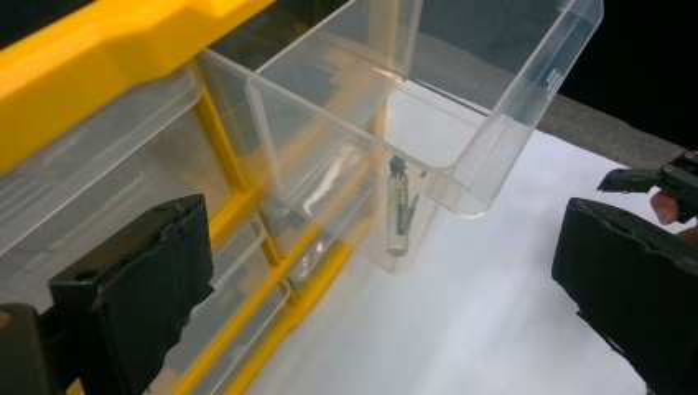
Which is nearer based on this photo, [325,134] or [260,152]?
[325,134]

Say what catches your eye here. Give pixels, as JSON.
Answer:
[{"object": "clear drawer", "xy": [412, 124]}]

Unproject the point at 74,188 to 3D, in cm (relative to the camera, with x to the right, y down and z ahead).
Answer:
(-7.4, -0.3, 9.5)

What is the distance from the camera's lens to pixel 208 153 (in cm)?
15.0

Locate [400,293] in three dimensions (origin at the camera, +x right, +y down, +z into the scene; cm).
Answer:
(5.4, 9.9, 37.0)

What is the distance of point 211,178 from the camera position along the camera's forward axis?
6.24 inches

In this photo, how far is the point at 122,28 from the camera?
0.292 feet

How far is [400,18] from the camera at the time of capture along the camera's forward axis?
177 millimetres

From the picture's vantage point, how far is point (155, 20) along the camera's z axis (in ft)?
0.303

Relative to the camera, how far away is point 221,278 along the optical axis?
0.179m

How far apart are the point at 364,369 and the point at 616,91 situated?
125.8cm

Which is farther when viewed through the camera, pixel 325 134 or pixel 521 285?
pixel 521 285

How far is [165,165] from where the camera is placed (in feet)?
0.442

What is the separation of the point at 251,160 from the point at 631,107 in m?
1.395

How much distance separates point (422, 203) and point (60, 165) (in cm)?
9.8

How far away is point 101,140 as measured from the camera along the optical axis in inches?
3.83

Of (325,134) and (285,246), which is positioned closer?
(325,134)

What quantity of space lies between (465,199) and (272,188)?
9.9 centimetres
